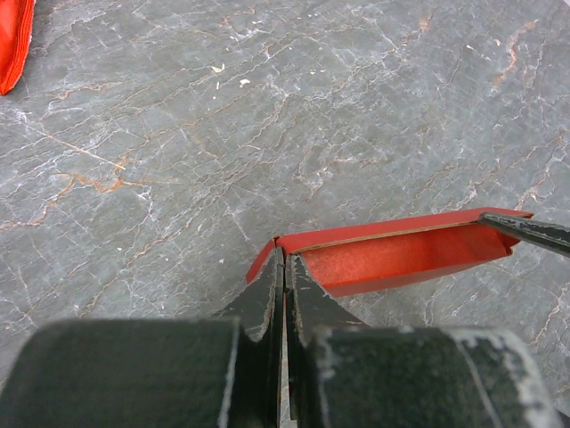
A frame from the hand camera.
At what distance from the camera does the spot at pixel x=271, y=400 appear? 67 millimetres.
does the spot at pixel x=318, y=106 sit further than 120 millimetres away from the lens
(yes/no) Yes.
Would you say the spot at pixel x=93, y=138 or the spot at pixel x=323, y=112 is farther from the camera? The spot at pixel x=323, y=112.
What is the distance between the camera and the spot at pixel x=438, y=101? 337 millimetres.
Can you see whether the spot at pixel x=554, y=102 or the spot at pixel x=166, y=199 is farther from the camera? The spot at pixel x=554, y=102.
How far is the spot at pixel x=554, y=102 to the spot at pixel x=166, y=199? 416 millimetres.
